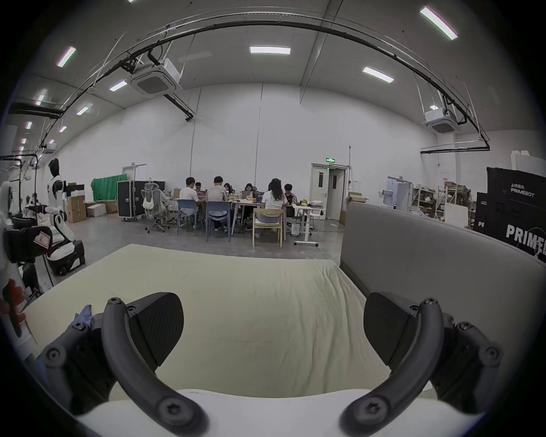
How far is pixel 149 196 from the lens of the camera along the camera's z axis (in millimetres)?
2845

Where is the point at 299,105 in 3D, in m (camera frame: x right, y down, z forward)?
(1.020, -4.389, 5.235)

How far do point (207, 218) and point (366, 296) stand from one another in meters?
2.898

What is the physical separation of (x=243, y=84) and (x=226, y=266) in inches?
273.52

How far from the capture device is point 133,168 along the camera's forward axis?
5.357 metres

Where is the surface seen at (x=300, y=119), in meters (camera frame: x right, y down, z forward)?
(1.030, -3.747, 5.357)

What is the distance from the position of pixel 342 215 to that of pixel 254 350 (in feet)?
19.280

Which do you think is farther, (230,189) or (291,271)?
(230,189)

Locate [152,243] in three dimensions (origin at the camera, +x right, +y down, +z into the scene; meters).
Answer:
(-2.299, 0.476, 2.515)

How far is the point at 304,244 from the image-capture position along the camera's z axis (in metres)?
3.194

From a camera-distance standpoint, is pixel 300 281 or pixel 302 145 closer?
pixel 300 281

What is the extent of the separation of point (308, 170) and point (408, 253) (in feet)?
18.456

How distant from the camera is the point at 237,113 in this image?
5.225 metres

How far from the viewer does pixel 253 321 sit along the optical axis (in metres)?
0.611

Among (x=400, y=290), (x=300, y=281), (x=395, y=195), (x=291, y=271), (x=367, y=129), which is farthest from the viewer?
(x=395, y=195)

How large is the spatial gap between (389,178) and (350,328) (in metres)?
7.583

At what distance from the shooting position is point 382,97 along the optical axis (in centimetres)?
448.0

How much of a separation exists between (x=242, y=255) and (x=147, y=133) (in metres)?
7.211

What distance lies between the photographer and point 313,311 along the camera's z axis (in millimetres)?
686

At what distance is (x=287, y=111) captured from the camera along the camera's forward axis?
5.275 m

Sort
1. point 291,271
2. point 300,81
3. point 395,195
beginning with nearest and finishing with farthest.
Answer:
point 291,271, point 300,81, point 395,195

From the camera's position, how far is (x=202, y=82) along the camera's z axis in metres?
4.615

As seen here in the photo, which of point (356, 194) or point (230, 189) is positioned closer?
point (230, 189)
